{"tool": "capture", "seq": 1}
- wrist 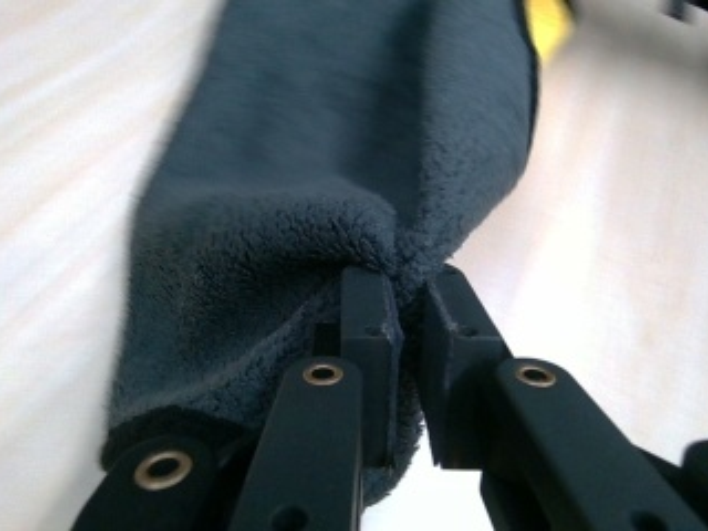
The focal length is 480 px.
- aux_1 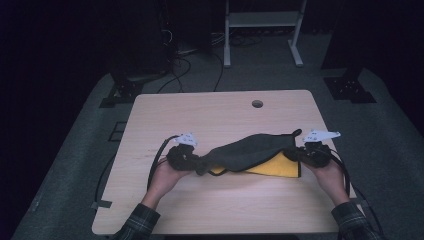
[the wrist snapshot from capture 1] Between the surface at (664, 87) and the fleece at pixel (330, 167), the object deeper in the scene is the surface at (664, 87).
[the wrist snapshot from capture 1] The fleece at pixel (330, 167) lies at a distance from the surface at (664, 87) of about 267 mm.
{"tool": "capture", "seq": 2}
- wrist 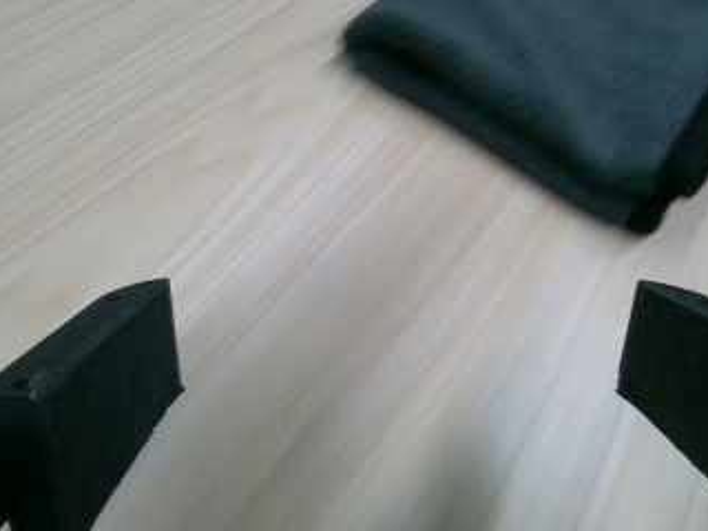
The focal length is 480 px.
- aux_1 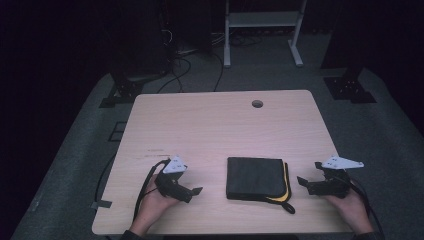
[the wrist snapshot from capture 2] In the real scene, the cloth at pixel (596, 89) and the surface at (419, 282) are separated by 114 mm, point to point.
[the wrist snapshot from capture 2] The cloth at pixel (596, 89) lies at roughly 194 mm from the camera.
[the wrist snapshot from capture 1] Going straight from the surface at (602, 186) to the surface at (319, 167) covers 163 mm.
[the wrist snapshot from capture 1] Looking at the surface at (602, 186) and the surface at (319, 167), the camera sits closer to the surface at (319, 167).
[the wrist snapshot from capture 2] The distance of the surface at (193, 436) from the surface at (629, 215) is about 165 mm.
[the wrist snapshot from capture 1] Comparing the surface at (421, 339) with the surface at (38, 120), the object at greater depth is the surface at (38, 120).
